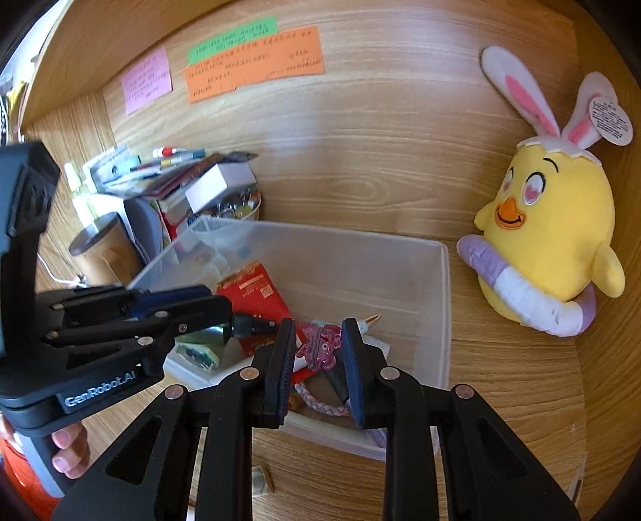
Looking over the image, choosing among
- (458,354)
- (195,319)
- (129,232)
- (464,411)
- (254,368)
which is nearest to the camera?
(464,411)

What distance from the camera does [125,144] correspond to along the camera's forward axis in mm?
354

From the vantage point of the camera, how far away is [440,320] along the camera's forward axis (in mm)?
136

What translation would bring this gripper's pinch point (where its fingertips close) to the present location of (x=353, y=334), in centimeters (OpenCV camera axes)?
(1.5, -0.7, -2.6)

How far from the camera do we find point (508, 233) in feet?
0.512

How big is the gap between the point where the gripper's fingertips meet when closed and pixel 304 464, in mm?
105

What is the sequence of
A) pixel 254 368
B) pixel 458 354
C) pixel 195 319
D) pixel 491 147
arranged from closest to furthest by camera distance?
pixel 254 368
pixel 195 319
pixel 458 354
pixel 491 147

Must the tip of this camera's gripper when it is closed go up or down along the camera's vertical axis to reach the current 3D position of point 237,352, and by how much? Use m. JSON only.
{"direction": "down", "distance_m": 0.041}

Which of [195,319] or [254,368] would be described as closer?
[254,368]

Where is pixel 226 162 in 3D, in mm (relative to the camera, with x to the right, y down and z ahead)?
(-115, -133, 285)

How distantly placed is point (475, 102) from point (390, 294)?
23.1cm

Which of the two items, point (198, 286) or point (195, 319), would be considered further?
point (198, 286)

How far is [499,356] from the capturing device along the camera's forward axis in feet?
0.554

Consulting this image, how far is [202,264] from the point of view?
0.886 feet

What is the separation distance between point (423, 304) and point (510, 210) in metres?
0.121

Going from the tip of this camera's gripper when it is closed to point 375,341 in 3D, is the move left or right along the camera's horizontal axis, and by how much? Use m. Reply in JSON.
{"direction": "right", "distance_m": 0.048}

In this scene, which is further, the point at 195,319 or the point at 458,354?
the point at 458,354

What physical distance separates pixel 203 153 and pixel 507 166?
420 millimetres

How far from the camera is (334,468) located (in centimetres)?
13.0

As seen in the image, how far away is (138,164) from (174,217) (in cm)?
21.1

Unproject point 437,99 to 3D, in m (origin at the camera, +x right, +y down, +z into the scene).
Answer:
(0.129, -0.178, 0.197)

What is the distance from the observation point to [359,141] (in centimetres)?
26.2

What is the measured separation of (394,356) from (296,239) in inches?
5.43

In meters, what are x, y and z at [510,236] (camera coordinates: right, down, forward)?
(0.156, -0.024, 0.153)

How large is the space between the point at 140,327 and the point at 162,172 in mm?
256

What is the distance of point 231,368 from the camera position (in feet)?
0.627

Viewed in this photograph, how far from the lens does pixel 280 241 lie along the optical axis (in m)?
0.240
